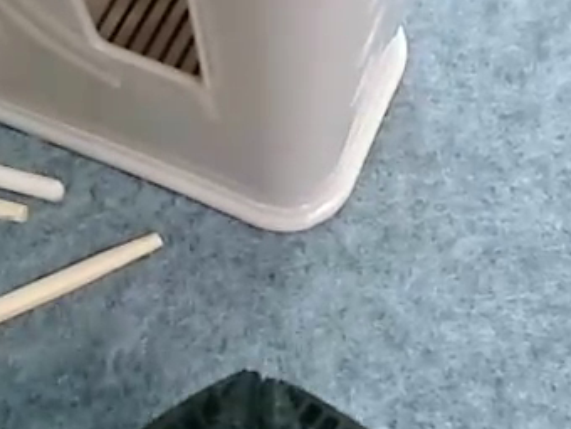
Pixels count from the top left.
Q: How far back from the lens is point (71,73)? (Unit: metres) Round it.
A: Approx. 0.16m
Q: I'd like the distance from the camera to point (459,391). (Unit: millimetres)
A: Approx. 173mm
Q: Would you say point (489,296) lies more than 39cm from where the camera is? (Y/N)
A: N
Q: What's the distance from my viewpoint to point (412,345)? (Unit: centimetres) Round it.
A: Approx. 18cm
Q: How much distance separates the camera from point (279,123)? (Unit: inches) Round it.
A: Approx. 6in
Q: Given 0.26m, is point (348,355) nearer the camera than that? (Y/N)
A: Y
